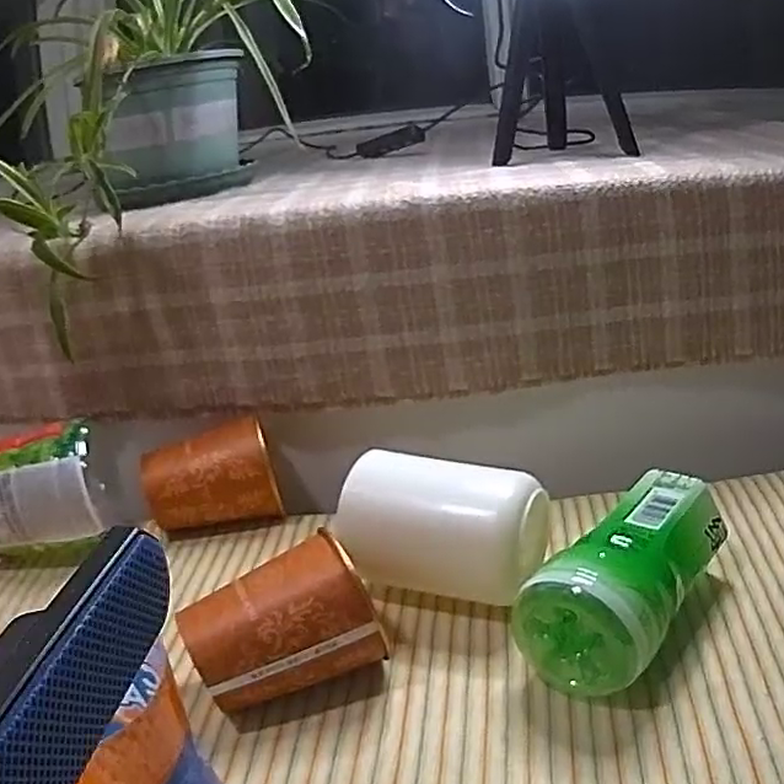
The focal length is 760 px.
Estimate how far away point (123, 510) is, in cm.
46.5
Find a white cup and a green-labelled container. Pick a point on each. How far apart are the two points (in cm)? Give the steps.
White cup: at (419, 524), depth ≈ 35.8 cm
Green-labelled container: at (590, 618), depth ≈ 28.9 cm
Offset in the image plane ≈ 7.8 cm
Depth offset = 35.8 - 28.9 = 6.9 cm
Distance = sqrt(offset in the image plane^2 + depth offset^2) = sqrt(7.8^2 + 6.9^2) = 10.4 cm
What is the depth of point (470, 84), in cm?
119.2
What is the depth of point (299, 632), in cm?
29.7
